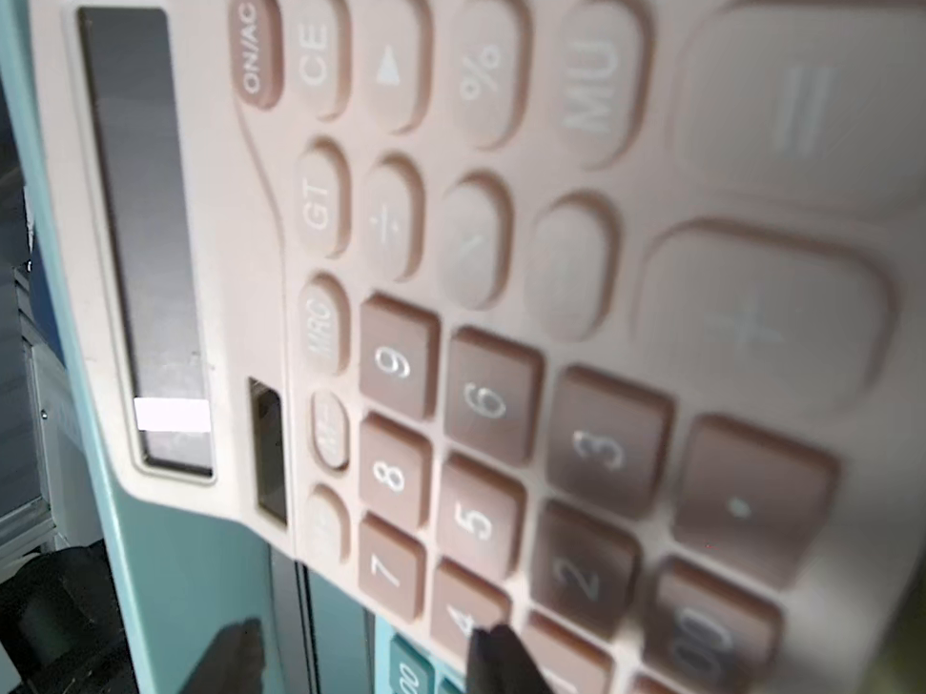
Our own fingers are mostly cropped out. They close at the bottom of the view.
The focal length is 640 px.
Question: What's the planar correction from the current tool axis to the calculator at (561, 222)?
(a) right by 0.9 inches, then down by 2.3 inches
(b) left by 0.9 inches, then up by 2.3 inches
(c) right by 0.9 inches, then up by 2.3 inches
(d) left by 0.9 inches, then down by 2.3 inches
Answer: c

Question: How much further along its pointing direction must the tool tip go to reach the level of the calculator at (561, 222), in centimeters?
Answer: 1.3 centimeters

